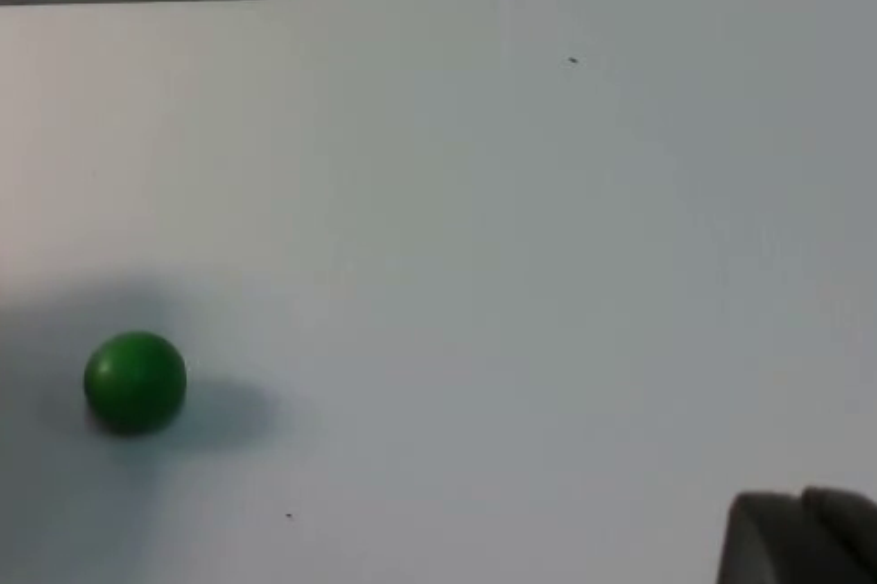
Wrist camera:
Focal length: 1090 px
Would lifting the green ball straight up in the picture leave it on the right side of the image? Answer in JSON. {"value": "no"}
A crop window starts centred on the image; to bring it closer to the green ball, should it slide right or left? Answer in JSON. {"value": "left"}
